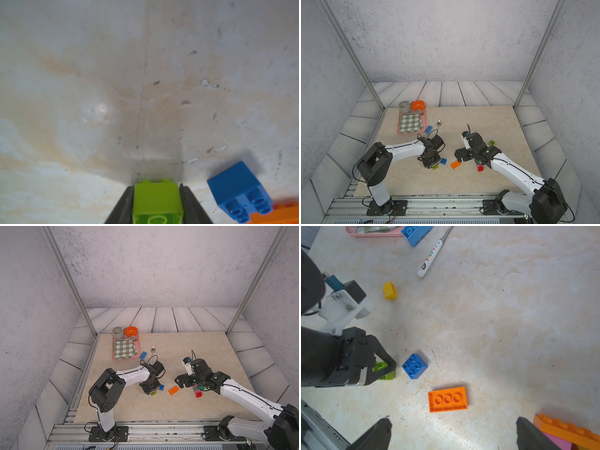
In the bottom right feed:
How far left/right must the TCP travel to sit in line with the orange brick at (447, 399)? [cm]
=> 1.2 to the left
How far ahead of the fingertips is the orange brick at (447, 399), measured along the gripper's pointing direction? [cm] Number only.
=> 9.4
